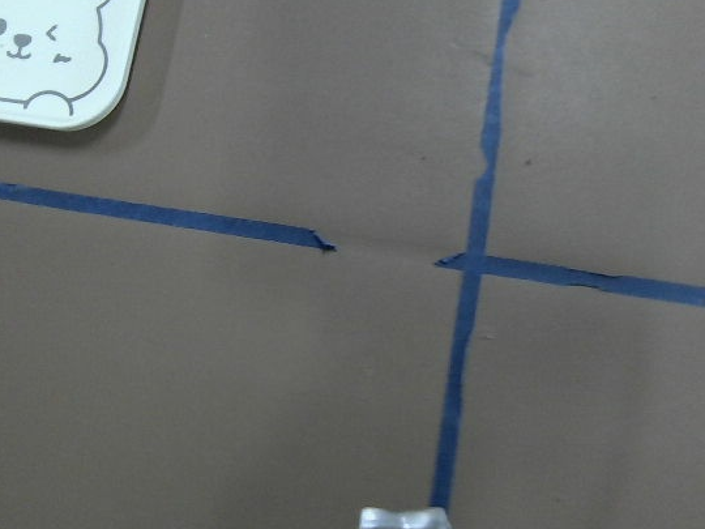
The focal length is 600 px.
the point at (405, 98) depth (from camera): 33.0 cm
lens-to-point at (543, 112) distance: 32.1 cm
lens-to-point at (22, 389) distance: 33.3 cm
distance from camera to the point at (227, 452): 31.7 cm
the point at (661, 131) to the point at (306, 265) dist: 19.9 cm
